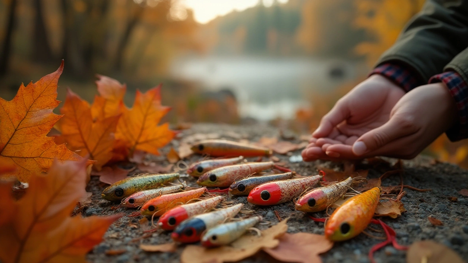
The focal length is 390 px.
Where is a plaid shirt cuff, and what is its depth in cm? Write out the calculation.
Location: (397, 75)
Edge pixels: (377, 67), (420, 85)
Size in the image = sqrt((420 - 377)^2 + (85 - 67)^2) = 47 px
True size ≈ 5.7 cm
Distance from the camera = focal length * true size / size in the image = 390 * 5.7 / 47 = 47.3 cm
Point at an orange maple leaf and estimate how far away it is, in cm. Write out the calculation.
Location: (87, 130)
Edge pixels: (65, 98), (108, 159)
Size in the image = sqrt((108 - 65)^2 + (159 - 98)^2) = 75 px
True size ≈ 7.5 cm
Distance from the camera = focal length * true size / size in the image = 390 * 7.5 / 75 = 39.0 cm
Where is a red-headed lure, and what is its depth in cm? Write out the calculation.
Location: (282, 190)
Edge pixels: (247, 199), (321, 177)
Size in the image = sqrt((321 - 247)^2 + (199 - 177)^2) = 77 px
True size ≈ 6.7 cm
Distance from the camera = focal length * true size / size in the image = 390 * 6.7 / 77 = 33.9 cm
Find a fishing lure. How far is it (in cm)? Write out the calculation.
Location: (229, 149)
Edge pixels: (192, 147), (272, 151)
Size in the image = sqrt((272 - 192)^2 + (151 - 147)^2) = 80 px
True size ≈ 9.5 cm
Distance from the camera = focal length * true size / size in the image = 390 * 9.5 / 80 = 46.3 cm
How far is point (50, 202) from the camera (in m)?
0.25
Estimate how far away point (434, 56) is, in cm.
46.6
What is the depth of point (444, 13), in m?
0.48
